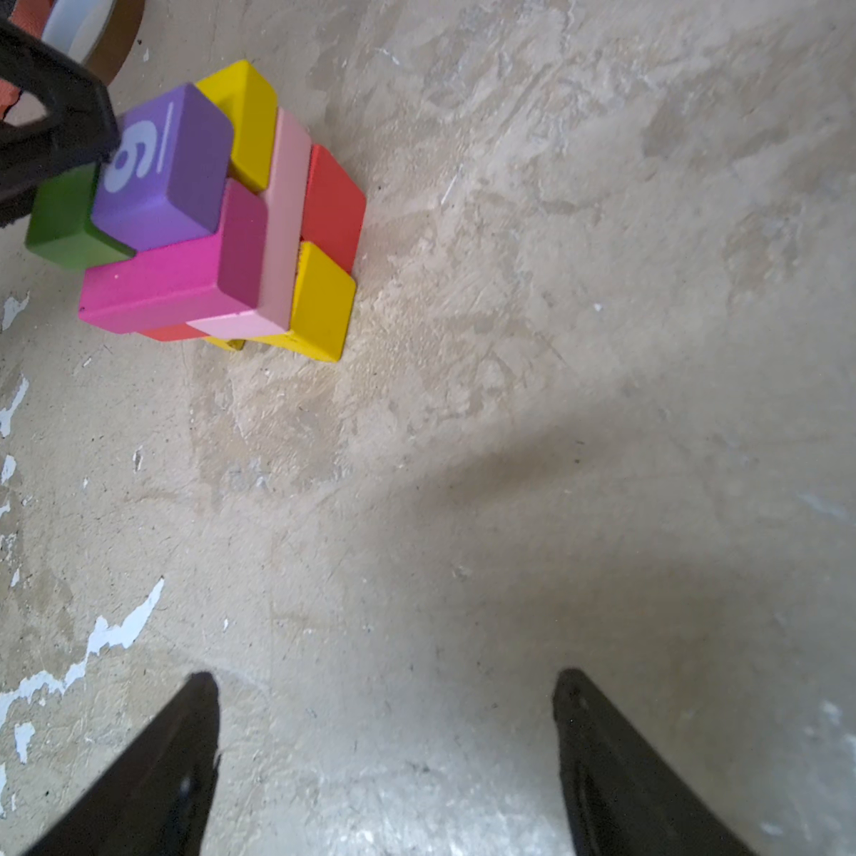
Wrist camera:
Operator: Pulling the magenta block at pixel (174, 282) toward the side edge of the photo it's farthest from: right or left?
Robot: right
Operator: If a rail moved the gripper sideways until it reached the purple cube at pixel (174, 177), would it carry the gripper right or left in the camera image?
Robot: left
